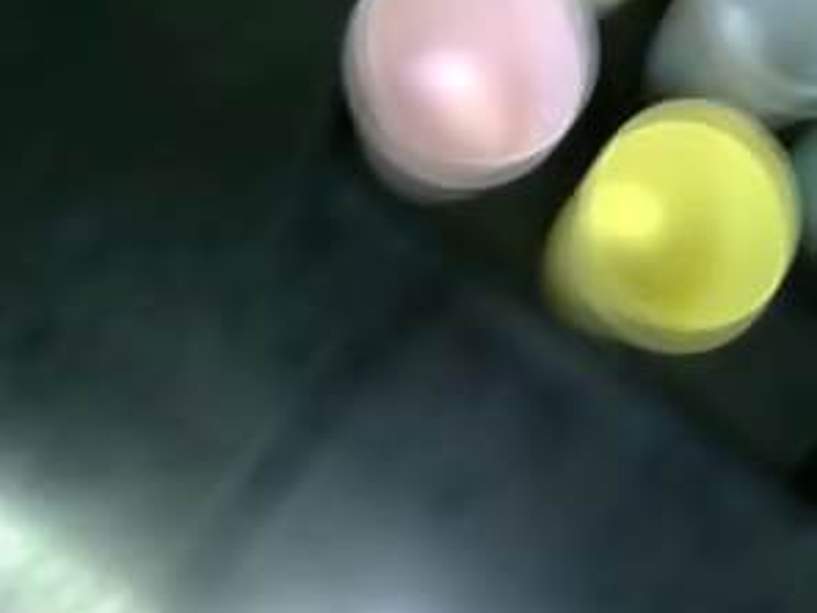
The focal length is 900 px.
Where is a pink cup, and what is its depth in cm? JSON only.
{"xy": [470, 42], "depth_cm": 29.5}
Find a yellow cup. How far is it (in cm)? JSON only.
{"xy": [672, 238], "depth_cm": 31.5}
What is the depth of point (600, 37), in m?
0.380
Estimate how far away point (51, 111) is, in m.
0.345
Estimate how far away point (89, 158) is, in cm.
34.8
